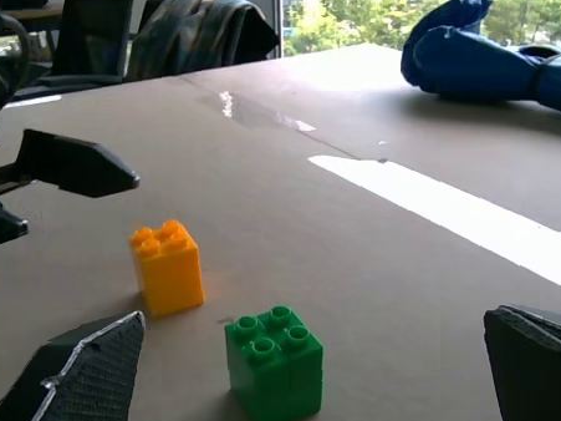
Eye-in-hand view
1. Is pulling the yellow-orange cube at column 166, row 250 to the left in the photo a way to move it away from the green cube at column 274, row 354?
Yes
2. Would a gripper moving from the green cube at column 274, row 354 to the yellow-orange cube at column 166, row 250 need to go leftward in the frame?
Yes
